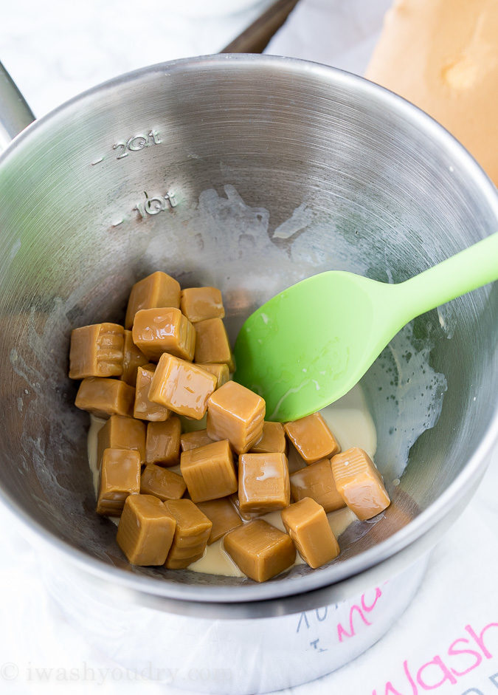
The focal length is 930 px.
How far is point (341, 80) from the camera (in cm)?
34.8
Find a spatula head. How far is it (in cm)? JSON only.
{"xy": [312, 342], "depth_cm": 38.1}
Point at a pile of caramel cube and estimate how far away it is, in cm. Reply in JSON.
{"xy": [213, 456], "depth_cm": 35.7}
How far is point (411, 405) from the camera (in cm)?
37.3
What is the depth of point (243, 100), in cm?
36.3
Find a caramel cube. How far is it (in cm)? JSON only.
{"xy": [235, 416], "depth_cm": 35.2}
